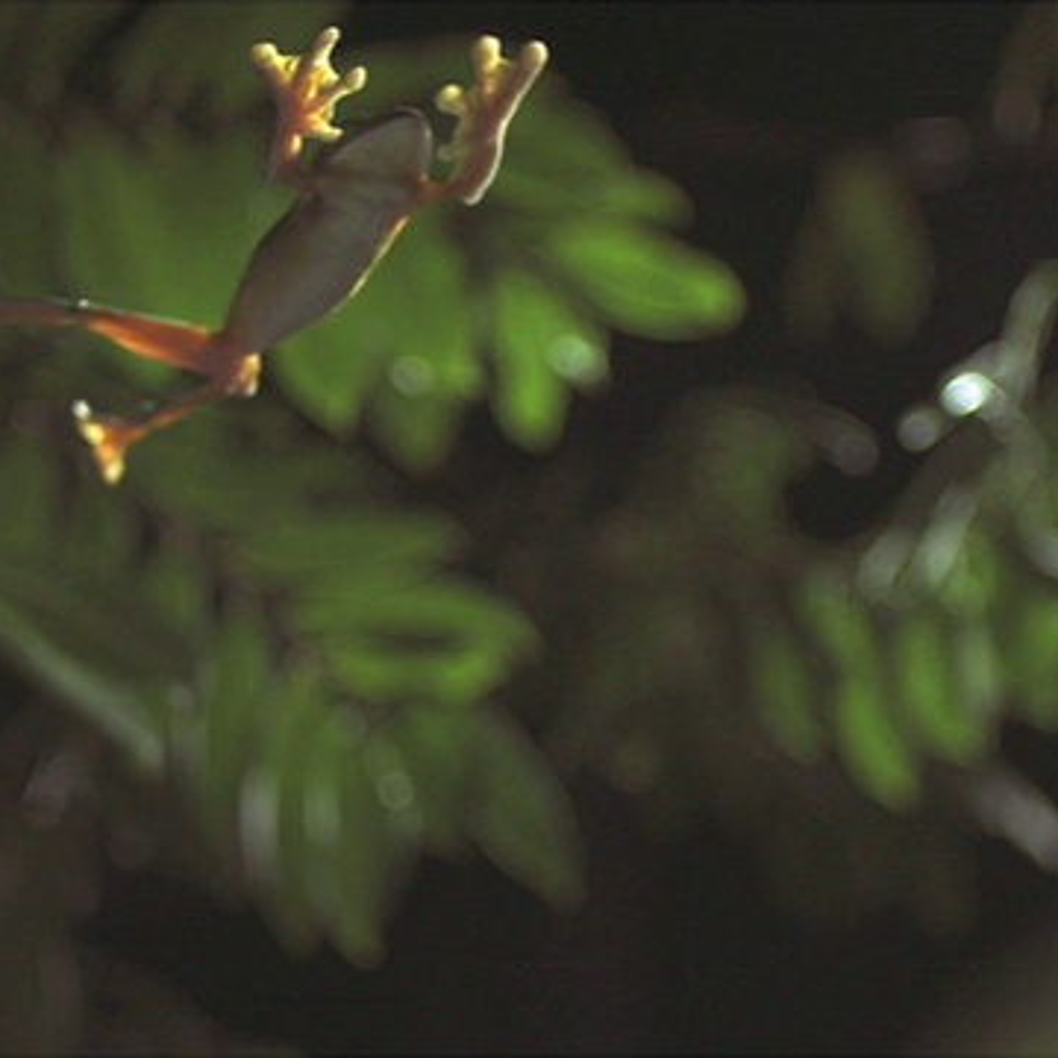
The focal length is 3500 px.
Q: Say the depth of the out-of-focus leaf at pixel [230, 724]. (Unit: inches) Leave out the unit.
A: 19.4
